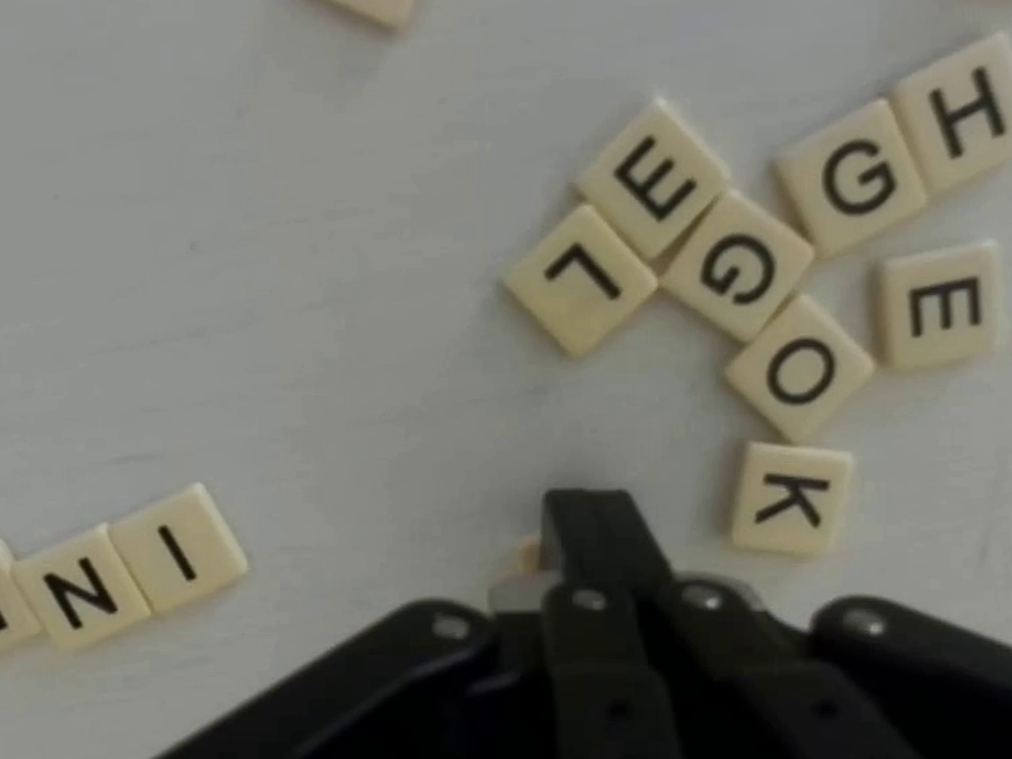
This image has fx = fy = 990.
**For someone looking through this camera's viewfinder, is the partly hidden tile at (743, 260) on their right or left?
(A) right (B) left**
A

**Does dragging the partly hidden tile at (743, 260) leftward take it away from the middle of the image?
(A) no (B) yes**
A

